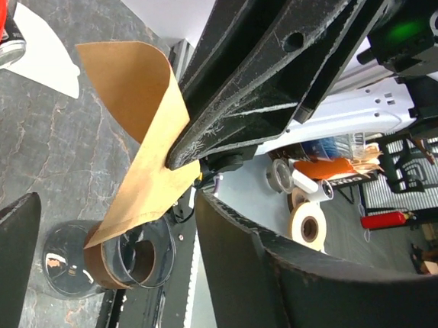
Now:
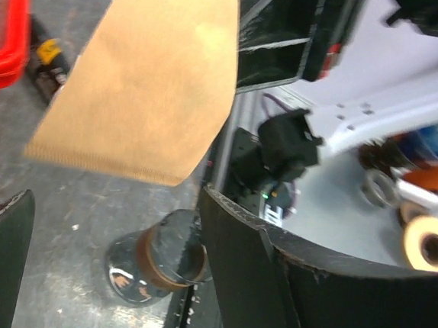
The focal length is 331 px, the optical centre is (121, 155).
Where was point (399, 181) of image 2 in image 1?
[294, 170]
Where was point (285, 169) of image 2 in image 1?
[222, 162]
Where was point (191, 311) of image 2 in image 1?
[124, 298]
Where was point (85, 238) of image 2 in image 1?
hidden
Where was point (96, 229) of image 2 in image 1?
hidden
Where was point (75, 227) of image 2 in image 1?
hidden
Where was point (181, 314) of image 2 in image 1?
[115, 302]
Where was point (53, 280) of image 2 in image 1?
out of view
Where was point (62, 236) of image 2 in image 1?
out of view
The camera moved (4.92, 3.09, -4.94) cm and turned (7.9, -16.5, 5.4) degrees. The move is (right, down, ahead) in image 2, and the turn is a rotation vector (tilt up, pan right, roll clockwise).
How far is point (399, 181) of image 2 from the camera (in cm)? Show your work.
Match in image 1: (294, 170)
Lens distortion: too large to triangulate
Depth by eye ≈ 68.5 cm
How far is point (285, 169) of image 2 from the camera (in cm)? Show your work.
Match in image 1: (222, 162)
Lens distortion: small
Without the rotation = (222, 162) rotated by (-7.9, 16.5, -5.4) degrees = (344, 197)
Parallax in x = 344 − 285 = 59 px
Pixels from centre = 344 − 121 = 223 px
Depth = (focal length × move right − pixels from centre × move ahead) / parallax = (331 × 4.92 − 223 × (-4.94)) / 59 = (1628.52 − (-1101.62)) / 59 = 2730.14 / 59 = 46.3 cm
